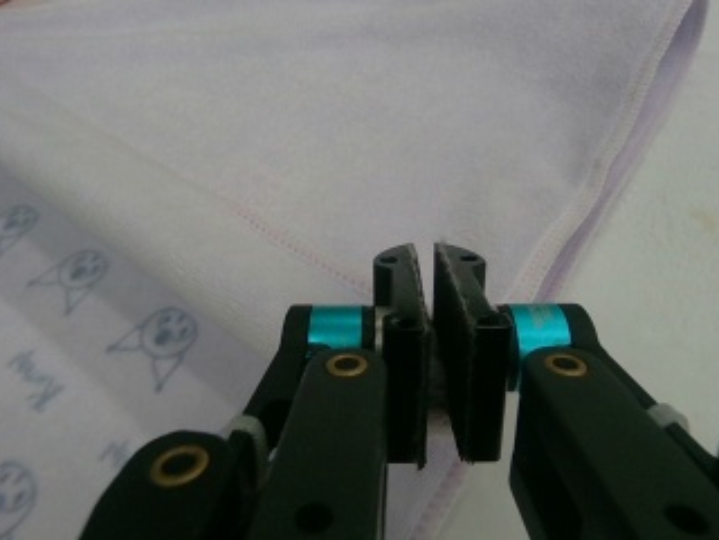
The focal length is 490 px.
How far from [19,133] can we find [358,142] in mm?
141

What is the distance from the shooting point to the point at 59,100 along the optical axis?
0.240 m

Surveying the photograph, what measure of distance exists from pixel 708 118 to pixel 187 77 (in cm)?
23.3

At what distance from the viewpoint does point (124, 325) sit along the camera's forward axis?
17.2 centimetres

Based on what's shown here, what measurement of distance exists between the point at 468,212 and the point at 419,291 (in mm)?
86

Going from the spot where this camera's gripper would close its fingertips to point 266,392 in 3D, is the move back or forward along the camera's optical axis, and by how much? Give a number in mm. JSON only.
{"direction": "back", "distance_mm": 40}

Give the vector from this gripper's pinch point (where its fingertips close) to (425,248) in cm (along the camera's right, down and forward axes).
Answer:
(1.0, -1.3, 5.0)

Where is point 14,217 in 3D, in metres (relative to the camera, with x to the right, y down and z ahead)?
(-0.152, -0.023, 0.218)

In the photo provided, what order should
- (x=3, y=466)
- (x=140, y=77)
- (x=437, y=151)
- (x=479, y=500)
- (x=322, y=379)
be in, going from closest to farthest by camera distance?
(x=322, y=379) < (x=479, y=500) < (x=3, y=466) < (x=437, y=151) < (x=140, y=77)

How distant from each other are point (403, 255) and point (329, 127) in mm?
121

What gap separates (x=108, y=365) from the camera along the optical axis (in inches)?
6.40

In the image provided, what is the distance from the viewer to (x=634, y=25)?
21.1 cm

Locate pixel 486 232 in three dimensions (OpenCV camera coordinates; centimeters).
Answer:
(4.2, -1.2, 16.2)

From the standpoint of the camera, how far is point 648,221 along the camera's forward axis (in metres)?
0.165

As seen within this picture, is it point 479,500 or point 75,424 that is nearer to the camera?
point 479,500

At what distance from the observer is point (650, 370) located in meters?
0.134

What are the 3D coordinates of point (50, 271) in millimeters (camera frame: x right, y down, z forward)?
(-121, 0, 194)

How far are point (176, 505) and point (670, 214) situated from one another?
0.177 metres

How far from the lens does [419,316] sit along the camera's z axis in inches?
3.26

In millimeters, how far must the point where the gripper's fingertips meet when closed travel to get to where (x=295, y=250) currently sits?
67

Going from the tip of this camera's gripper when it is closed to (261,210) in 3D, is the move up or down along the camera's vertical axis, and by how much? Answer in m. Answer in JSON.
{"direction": "up", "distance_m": 0.029}

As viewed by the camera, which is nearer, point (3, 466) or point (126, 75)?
point (3, 466)

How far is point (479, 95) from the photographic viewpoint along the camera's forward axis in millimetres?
205

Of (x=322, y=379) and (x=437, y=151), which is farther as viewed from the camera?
(x=437, y=151)

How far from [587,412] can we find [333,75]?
204 millimetres

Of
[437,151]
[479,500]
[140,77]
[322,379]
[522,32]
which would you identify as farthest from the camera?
[140,77]

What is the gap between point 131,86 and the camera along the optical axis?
0.793 feet
